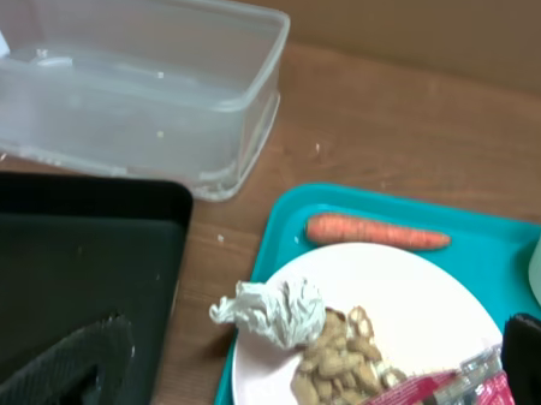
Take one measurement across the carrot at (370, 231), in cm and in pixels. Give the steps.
Actual size ≈ 12.4 cm
Opposite edges: (306, 227), (447, 236)
Size in pixels = √((447 − 306)² + (236 − 227)²) = 141 px
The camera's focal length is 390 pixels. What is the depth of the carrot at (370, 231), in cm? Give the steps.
Depth = focal length × actual size ÷ size in pixels = 390 × 12.4 ÷ 141 = 34.3 cm
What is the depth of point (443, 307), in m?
0.296
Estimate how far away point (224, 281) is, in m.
0.299
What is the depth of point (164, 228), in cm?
32.2
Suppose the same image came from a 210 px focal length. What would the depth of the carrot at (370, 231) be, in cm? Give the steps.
Depth = focal length × actual size ÷ size in pixels = 210 × 12.4 ÷ 141 = 18.5 cm
